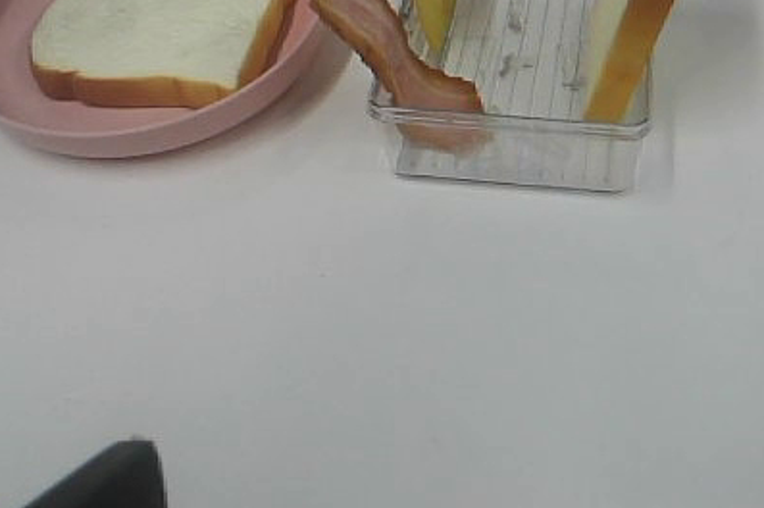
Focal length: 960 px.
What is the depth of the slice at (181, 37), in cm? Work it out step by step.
True size ≈ 12.9 cm
Edge pixels: (33, 37), (280, 37)
Size in pixels = 280 - 33 = 247 px
Distance = focal length · true size / size in pixels = 960 · 12.9 / 247 = 50.1 cm
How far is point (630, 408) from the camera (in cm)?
39.4
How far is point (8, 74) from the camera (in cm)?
52.7
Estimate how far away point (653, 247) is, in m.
0.45
